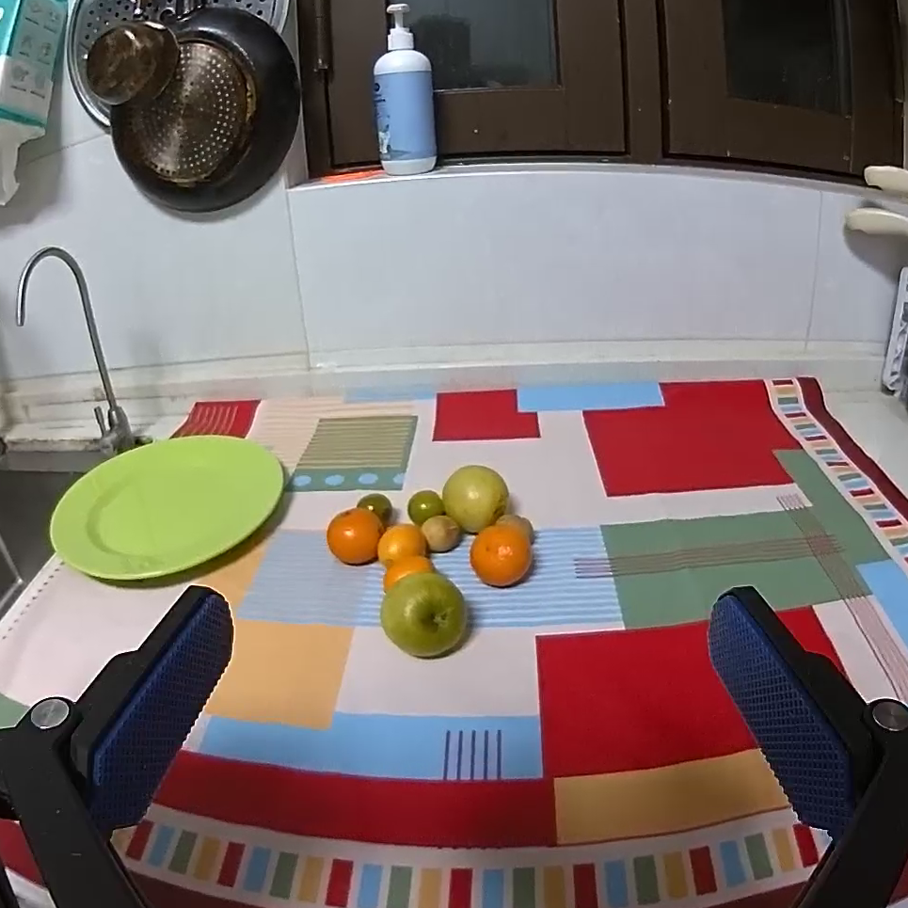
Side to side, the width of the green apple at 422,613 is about 5 cm.
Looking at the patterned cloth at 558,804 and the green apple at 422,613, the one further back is the green apple.
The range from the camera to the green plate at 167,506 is 46 cm.
